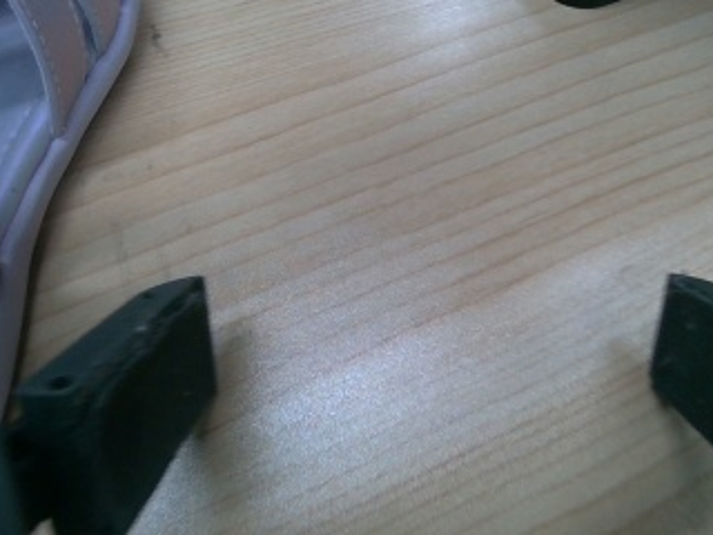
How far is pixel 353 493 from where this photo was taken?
92 mm

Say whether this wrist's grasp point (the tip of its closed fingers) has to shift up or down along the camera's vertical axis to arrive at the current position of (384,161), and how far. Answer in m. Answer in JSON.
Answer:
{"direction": "up", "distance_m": 0.035}

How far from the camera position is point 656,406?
95 millimetres

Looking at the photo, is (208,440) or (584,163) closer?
(208,440)

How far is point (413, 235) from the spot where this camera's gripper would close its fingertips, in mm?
16

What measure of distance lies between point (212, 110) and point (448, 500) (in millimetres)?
114

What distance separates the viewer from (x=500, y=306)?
0.106 meters

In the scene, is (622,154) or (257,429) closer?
(257,429)

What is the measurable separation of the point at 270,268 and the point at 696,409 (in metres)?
0.088

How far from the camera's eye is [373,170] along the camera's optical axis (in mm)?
124

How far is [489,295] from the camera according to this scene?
0.353 feet

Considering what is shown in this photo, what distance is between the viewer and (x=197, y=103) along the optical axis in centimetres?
13.7

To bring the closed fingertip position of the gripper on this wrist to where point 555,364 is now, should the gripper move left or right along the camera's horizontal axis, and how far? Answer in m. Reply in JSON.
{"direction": "right", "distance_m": 0.027}

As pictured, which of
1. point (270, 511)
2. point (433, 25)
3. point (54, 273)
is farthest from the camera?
point (433, 25)

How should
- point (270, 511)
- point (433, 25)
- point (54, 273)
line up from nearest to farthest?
point (270, 511) < point (54, 273) < point (433, 25)

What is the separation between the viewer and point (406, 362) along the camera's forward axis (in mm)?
102

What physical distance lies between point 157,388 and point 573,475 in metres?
0.077

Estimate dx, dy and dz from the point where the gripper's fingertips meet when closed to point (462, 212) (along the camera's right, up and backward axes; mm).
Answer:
(10, 21, -5)

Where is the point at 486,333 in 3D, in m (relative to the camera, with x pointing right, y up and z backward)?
(0.028, -0.014, -0.104)

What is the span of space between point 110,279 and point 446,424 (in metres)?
0.082

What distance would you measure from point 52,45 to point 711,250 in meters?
0.158

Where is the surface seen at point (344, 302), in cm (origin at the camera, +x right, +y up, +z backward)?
(-0.3, -0.8, -10.9)

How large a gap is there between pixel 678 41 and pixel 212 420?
164 millimetres

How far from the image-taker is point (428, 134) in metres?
0.128

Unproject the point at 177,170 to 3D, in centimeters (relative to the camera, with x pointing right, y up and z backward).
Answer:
(-4.6, 2.5, -12.8)

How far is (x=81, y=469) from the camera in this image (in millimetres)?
56

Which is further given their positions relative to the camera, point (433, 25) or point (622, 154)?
point (433, 25)
